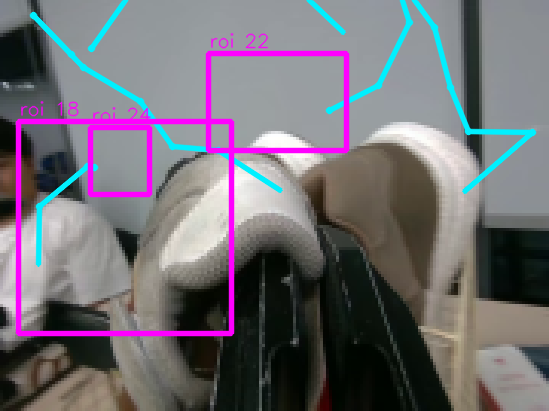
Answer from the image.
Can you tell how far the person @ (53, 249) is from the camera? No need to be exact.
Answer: 86cm
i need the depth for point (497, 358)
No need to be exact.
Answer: 38cm
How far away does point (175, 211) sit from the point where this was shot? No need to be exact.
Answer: 9cm
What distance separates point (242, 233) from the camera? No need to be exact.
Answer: 6cm
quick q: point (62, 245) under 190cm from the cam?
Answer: yes
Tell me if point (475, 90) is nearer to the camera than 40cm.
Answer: no
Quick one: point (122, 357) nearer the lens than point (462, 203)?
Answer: yes
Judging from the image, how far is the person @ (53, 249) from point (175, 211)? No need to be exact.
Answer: 95cm
